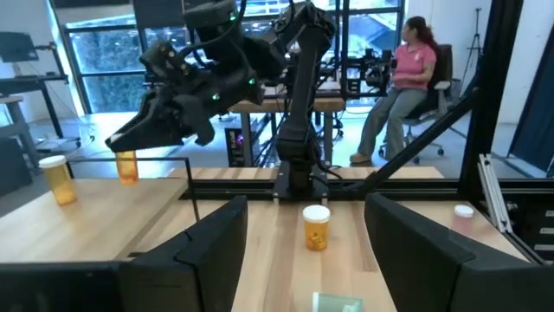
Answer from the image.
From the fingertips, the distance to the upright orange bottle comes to 0.369 m.
